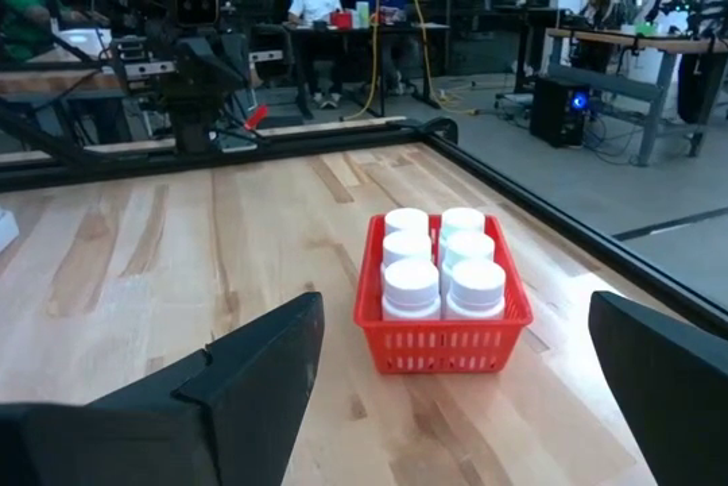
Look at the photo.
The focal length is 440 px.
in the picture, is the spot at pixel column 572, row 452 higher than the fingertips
Nope.
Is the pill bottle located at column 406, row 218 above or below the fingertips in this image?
In the image, the pill bottle located at column 406, row 218 is above the fingertips.
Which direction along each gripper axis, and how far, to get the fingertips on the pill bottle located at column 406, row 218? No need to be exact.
The gripper should go 27 mm left, 53 mm down and 244 mm forward.
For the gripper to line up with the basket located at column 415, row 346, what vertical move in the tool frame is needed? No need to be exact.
Should be 112 mm down.
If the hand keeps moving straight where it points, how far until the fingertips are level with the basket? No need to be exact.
Still 151 mm.
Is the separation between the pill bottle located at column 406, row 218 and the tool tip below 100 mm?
Nope
